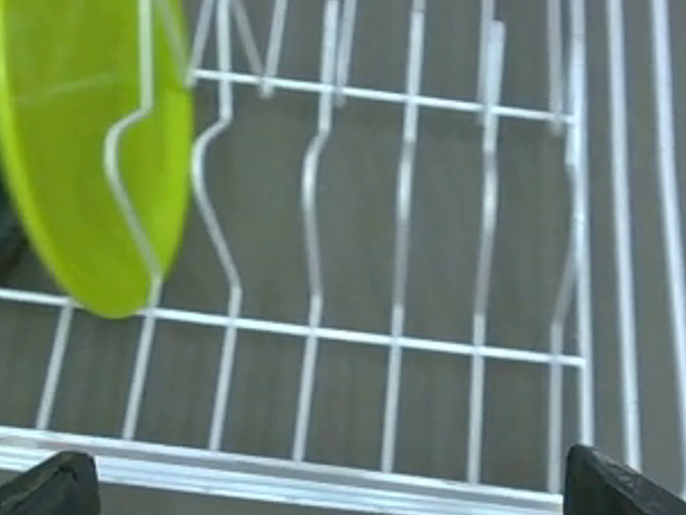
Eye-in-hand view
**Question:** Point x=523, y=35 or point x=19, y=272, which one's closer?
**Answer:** Point x=19, y=272.

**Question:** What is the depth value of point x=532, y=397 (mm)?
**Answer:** ~347 millimeters.

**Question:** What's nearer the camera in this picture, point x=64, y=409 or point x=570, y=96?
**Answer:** Point x=64, y=409.

